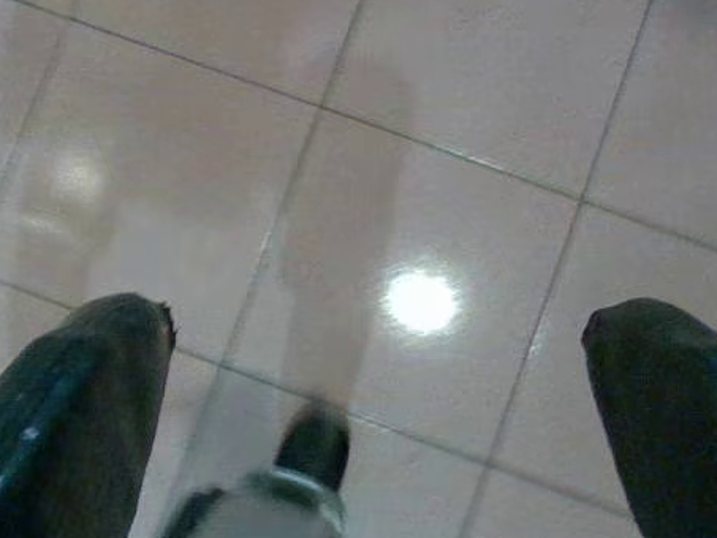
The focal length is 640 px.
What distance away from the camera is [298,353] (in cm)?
63.2

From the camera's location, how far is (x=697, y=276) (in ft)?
2.137

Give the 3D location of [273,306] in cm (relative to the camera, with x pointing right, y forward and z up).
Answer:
(-8.7, 63.8, -3.8)

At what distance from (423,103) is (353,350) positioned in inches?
10.43

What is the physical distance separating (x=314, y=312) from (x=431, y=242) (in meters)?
0.138

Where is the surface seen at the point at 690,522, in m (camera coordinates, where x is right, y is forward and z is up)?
(0.039, 0.073, -0.030)

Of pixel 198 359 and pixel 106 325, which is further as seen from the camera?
pixel 198 359

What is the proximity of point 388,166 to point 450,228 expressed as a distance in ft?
0.294

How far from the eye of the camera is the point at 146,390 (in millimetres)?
86

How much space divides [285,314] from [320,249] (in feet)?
0.244

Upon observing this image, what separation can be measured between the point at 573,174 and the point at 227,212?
358mm

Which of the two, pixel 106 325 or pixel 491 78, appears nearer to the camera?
pixel 106 325

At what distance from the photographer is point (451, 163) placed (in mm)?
662

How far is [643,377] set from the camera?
0.273 feet

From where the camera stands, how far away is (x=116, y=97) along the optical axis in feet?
2.165

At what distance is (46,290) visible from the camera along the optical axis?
63.7 centimetres

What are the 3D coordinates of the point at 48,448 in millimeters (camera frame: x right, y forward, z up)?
(-30, 61, -18)

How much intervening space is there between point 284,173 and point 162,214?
131 millimetres

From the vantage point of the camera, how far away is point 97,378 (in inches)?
2.75

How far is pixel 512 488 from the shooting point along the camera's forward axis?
24.35 inches

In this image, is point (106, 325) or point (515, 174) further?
point (515, 174)
